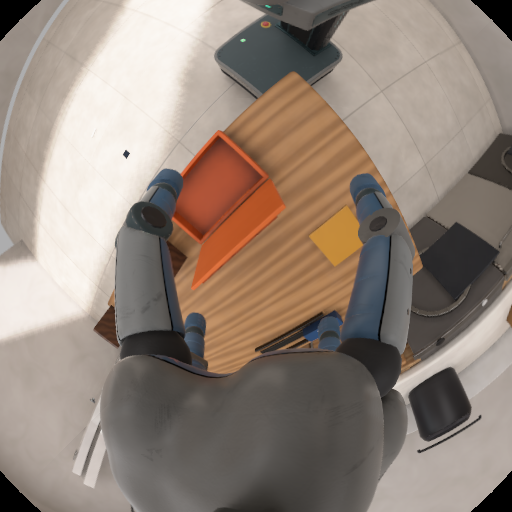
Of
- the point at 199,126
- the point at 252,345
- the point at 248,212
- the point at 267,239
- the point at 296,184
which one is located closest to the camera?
the point at 248,212

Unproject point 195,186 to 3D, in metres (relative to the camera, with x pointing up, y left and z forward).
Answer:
(0.156, 0.136, 0.420)

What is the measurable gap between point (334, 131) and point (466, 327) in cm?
116.3

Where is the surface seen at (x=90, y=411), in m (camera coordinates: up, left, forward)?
(-1.814, 1.931, 1.256)

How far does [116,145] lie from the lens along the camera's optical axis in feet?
3.424

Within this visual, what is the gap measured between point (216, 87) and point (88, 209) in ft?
4.666

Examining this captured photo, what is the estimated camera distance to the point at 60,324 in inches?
63.23

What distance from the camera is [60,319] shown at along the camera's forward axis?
1640 mm

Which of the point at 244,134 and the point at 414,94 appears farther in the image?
the point at 414,94

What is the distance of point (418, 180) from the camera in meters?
1.045

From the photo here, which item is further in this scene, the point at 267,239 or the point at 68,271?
the point at 68,271

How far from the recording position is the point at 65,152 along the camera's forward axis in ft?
3.349

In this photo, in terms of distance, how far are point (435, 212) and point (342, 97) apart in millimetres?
1066

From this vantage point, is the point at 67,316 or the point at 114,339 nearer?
the point at 114,339

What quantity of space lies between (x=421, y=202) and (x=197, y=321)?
167.6 cm

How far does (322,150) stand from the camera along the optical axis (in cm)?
37.2

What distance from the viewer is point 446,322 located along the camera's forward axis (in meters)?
0.646

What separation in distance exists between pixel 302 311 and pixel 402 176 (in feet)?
3.982

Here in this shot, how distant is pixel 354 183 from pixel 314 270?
430 millimetres

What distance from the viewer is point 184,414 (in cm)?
3.0

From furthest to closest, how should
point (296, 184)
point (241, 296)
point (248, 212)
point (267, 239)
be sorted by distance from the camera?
point (241, 296), point (267, 239), point (296, 184), point (248, 212)

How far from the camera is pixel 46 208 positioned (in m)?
1.284

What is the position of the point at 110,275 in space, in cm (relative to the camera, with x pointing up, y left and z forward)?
(-19.4, 145.0, 163.7)
